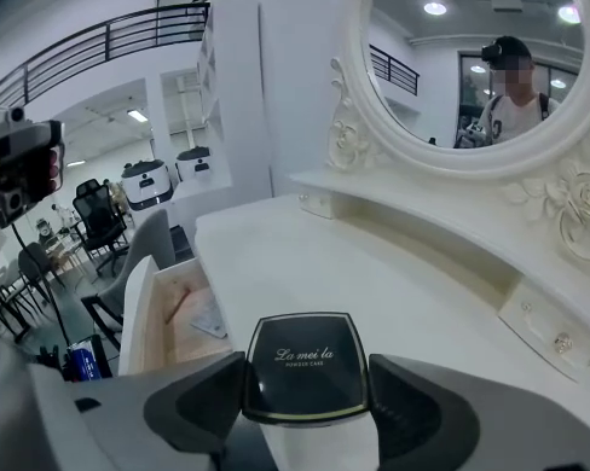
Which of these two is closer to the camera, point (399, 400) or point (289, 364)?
point (399, 400)

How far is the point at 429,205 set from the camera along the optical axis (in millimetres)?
259

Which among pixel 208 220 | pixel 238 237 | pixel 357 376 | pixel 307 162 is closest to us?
pixel 357 376

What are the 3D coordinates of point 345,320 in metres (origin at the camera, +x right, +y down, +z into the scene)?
(0.028, 0.048, 0.093)

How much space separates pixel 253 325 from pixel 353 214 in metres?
0.381

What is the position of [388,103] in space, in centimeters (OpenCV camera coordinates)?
(20.9, -31.6, 35.7)

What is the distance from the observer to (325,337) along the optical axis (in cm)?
8.7

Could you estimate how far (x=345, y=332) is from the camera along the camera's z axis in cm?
8.8

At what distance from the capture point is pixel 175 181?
2242 mm

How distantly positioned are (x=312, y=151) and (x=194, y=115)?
11.736 feet

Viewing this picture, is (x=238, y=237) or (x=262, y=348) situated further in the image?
(x=238, y=237)

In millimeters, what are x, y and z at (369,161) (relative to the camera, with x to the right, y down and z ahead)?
(181, -190, 427)

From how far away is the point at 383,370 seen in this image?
0.060 meters

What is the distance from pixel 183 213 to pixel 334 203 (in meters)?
0.931

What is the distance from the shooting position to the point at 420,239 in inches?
12.98

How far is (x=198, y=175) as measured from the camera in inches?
81.72

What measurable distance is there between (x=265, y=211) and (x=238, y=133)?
27.87 inches

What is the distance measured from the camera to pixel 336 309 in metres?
0.203

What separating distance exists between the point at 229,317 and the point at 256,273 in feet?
0.292

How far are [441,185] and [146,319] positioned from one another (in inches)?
23.98

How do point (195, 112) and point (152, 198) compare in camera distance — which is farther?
point (195, 112)

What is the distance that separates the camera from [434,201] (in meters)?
0.278

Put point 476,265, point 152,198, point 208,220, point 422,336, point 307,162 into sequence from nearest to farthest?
1. point 422,336
2. point 476,265
3. point 208,220
4. point 307,162
5. point 152,198
